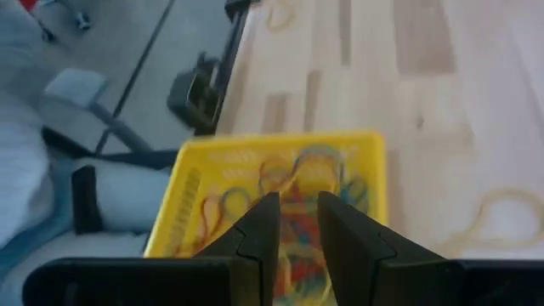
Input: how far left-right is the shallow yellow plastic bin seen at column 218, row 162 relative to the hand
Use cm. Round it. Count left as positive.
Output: 6
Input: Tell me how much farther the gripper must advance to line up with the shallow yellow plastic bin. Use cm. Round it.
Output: 12
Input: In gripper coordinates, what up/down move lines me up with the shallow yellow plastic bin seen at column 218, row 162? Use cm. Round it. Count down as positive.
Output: 3
